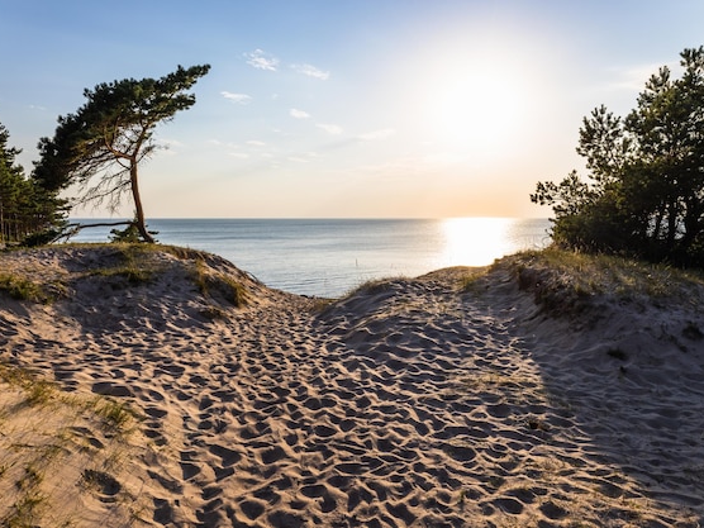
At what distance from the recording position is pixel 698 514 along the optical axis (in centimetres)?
467

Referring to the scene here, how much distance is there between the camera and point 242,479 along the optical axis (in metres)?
5.45

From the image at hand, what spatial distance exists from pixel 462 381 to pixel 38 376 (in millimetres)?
7695

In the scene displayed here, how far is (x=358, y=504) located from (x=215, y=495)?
1.71 m

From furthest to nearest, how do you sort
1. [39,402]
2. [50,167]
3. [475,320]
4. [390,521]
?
[50,167] → [475,320] → [39,402] → [390,521]

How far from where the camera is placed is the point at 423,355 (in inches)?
394

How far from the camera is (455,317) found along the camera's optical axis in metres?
12.4

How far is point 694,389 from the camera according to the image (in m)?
7.76

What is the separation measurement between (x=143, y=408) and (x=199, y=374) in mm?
2081

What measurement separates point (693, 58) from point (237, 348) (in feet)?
69.5

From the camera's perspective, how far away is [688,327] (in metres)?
9.40

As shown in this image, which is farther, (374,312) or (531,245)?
(531,245)

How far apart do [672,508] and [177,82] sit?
2408cm

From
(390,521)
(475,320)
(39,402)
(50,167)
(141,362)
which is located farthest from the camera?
(50,167)

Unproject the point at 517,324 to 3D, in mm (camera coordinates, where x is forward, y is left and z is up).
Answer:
(11738, -4452, -1646)

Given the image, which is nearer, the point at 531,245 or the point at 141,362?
the point at 141,362

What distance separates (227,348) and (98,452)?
5896mm

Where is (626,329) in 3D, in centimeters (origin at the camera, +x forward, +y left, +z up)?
(957, -597, -144)

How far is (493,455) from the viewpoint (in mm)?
5960

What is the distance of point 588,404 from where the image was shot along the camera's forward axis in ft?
24.4

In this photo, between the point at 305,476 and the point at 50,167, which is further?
the point at 50,167

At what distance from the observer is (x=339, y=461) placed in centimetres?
587

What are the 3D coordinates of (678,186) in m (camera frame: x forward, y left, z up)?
(17.25, -12.75, 3.02)
